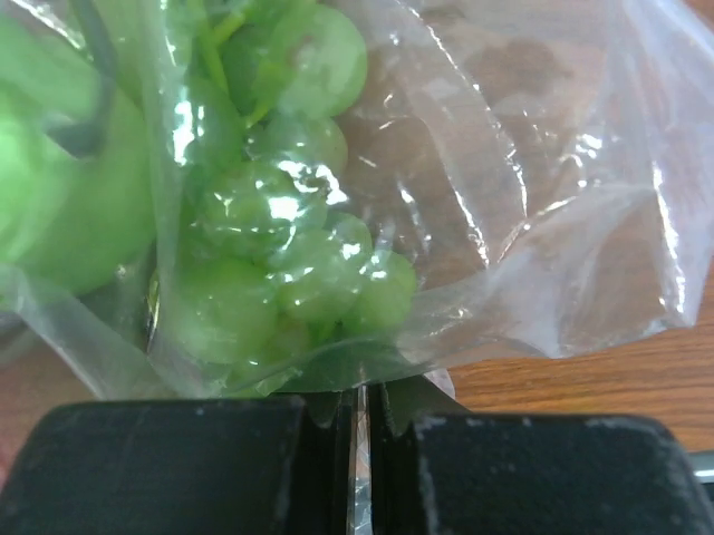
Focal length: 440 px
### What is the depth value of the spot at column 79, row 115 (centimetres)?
9.9 cm, roughly.

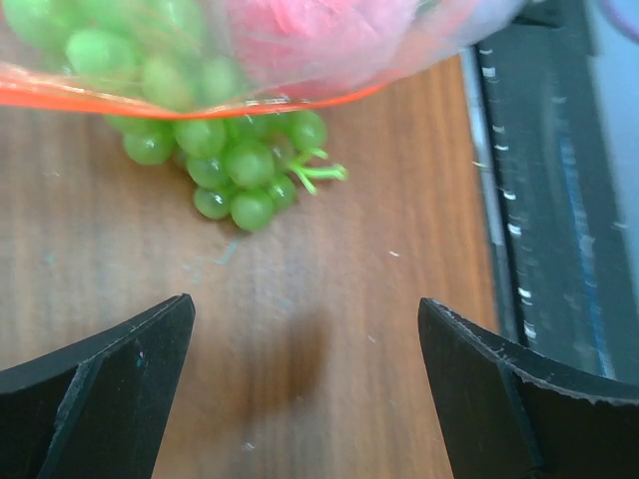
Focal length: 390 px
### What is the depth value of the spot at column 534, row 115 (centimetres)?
28.4 cm, roughly.

